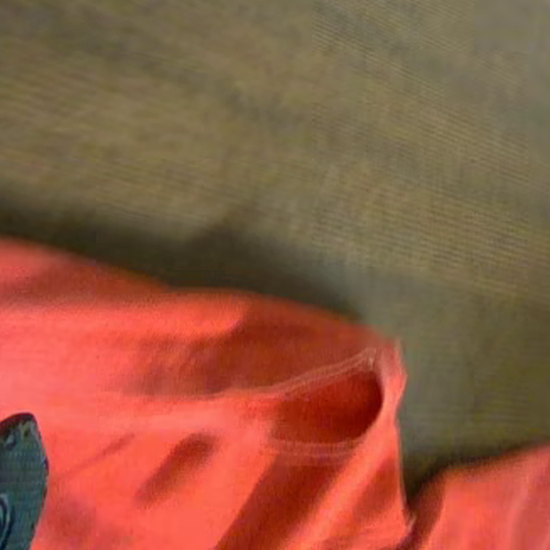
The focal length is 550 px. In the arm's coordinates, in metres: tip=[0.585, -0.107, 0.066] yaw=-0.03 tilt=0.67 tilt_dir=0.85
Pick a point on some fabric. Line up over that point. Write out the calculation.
Fabric: pixel (213, 397)
Spot straight below the gripper: (198, 372)
Gap right in the image ~ 0.005 m
Gap up in the image ~ -0.008 m
Image right, in the arm's axes = (cos(yaw), sin(yaw)) = (cos(-0.03), sin(-0.03)) = (1.000, -0.030)
Image up, in the arm's axes = (-sin(yaw), cos(yaw)) = (0.030, 1.000)
Move = gap right * image right + gap up * image up = 0.005 * (1.000, -0.030) + (-0.008) * (0.030, 1.000) = (0.005, -0.008) m
New position = tip + move = (0.585, -0.107) + (0.005, -0.008) = (0.590, -0.115) m
Distance to move = sqrt(0.005**2 + (-0.008)**2) = 0.009 m
Lined up already (within 0.02 m)? 0.009 < 0.02, so yes
